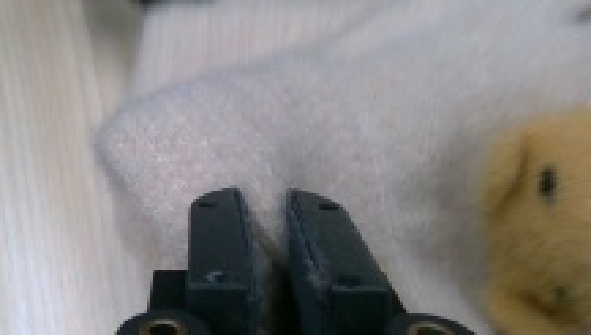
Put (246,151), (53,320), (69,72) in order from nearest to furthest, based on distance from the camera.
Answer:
(246,151), (53,320), (69,72)

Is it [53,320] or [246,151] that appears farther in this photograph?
[53,320]

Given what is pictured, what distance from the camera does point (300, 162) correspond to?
0.114 m

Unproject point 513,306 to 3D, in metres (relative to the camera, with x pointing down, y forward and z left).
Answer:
(0.025, 0.110, -0.038)

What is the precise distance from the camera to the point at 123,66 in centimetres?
18.1

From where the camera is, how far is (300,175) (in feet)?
0.369

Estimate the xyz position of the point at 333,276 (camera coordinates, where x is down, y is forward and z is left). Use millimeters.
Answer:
(13, 74, -4)

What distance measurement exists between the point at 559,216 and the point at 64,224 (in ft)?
0.380

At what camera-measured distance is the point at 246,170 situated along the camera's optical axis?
0.347ft

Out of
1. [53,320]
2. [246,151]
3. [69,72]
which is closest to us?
[246,151]

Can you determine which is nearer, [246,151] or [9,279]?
[246,151]

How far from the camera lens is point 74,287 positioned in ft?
0.469

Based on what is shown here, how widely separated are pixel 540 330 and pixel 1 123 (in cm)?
15.0

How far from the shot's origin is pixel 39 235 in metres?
0.150

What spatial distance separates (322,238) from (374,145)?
1.56 inches

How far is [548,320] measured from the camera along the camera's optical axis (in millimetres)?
107

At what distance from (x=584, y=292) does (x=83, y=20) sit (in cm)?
16.3

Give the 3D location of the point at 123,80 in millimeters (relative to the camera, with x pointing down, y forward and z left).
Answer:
(-27, 179, 53)

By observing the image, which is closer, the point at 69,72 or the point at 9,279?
the point at 9,279

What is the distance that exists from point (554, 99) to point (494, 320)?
4.8 cm

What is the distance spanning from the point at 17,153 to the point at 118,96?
34 millimetres

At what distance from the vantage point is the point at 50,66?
0.181m

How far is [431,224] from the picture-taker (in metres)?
0.119
